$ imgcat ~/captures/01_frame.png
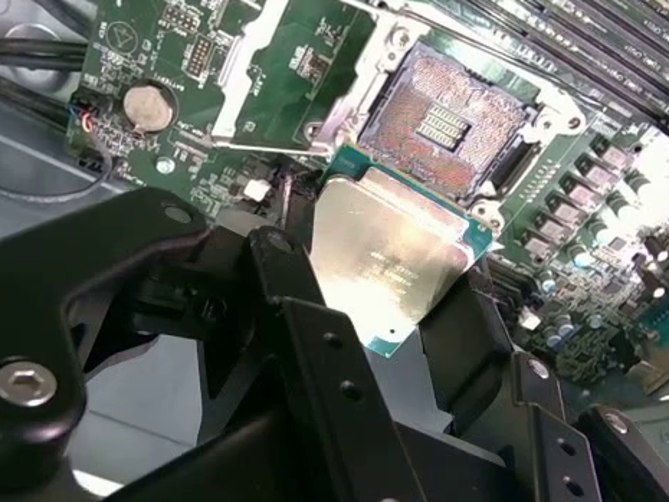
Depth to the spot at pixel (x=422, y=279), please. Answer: 15.0 cm
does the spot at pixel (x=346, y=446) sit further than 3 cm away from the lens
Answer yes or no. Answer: Yes
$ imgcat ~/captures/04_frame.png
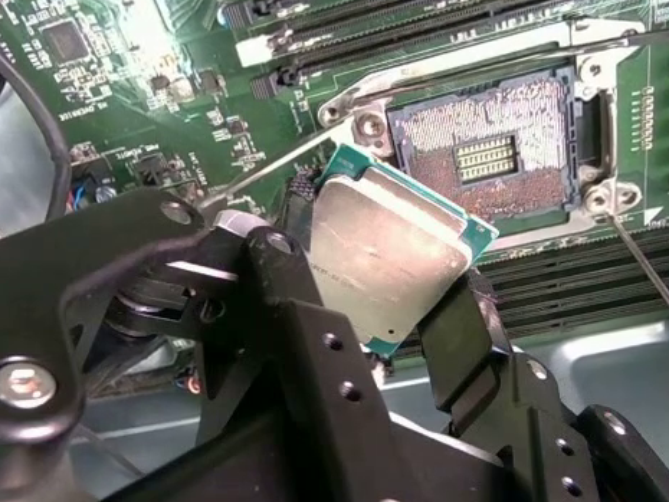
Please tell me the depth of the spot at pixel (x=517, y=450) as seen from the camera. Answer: 9.5 cm
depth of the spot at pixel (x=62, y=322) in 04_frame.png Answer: 7.4 cm
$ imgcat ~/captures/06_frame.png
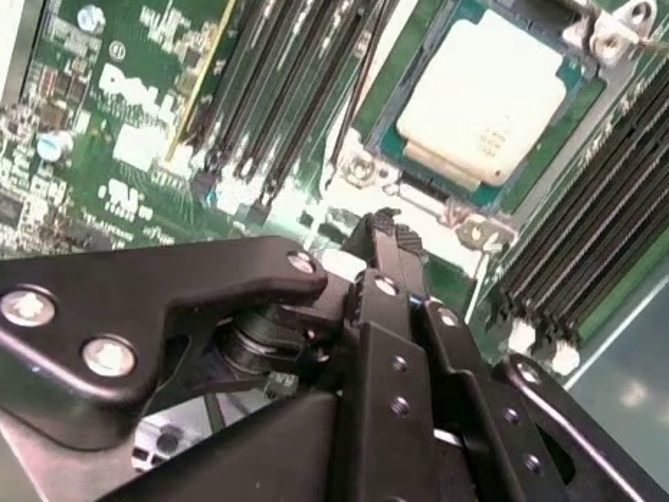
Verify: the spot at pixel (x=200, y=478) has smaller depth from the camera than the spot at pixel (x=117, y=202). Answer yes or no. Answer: Yes
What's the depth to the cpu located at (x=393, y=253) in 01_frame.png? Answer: 14.6 cm
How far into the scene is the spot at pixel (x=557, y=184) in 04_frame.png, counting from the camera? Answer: 19.9 cm
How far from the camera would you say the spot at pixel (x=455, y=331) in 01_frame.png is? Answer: 14.5 cm
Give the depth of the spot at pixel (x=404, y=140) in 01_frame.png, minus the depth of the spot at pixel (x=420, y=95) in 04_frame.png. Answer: 6.2 cm
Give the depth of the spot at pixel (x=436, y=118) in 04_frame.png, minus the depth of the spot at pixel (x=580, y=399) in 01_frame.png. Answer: -13.0 cm
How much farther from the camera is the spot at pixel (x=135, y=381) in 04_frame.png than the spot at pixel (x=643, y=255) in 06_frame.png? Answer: 7.4 cm
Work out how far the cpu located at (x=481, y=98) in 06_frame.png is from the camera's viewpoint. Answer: 18.2 cm
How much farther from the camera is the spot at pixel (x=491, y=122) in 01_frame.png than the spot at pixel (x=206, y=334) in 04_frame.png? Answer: 12.3 cm
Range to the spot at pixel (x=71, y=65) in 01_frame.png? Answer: 24.6 cm
